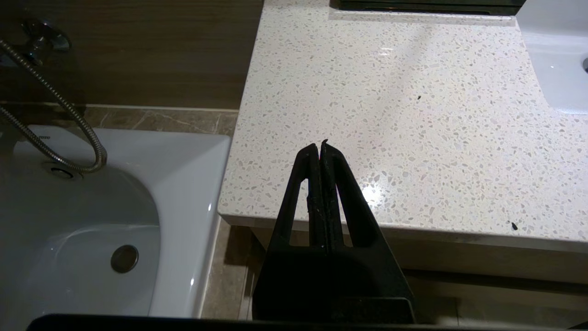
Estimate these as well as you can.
Depth estimate for the surface at (28,213), please.
=> About 777 mm
Which sits in front relative to the camera, the surface at (134,74) or the surface at (233,302)?
=> The surface at (233,302)
Is the surface at (480,225) nearer the camera than the surface at (496,63) is?
=> Yes
Can you tell how far the surface at (263,228) is from the camera?
=> About 290 mm
For the log: distance between the surface at (28,213) and the surface at (263,228)?
=> About 835 mm
